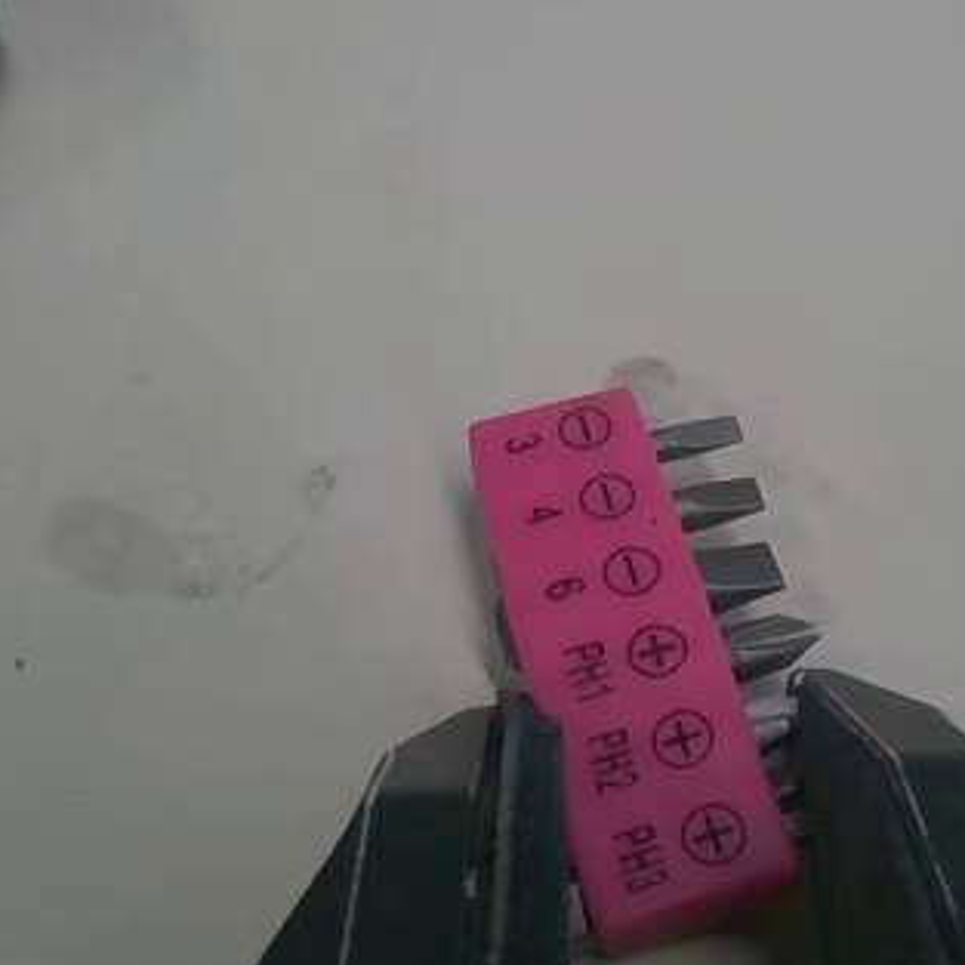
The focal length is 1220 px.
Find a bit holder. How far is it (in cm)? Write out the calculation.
Pixel: (596, 562)
Endpoints: (556, 402), (701, 919)
Size in pixels = √((701 - 556)² + (919 - 402)²) = 537 px
Real size ≈ 4.5 cm
Distance from the camera = focal length × real size / size in pixels = 1220 × 4.5 / 537 = 10.2 cm
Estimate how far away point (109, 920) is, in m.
0.094
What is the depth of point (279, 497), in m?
0.115
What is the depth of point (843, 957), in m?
0.081
